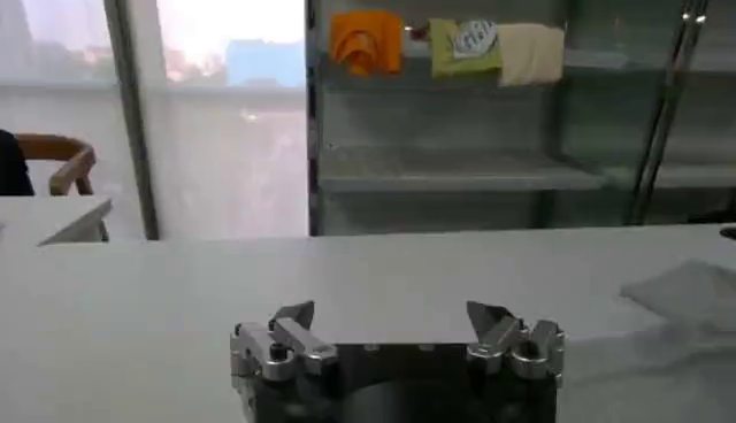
[INFO] pixel (680, 114) distance from viewpoint: 1.6 m.
[INFO] camera range to pixel (672, 85): 1.0 m.
[INFO] depth of pixel (703, 218): 1.5 m.
[INFO] distance from pixel (680, 114) to pixel (230, 102): 1.9 m.
[INFO] deeper object, pixel (690, 54) vs pixel (174, 44): Pixel (174, 44).
[INFO] pixel (230, 102) minus pixel (45, 306) depth: 1.2 m.
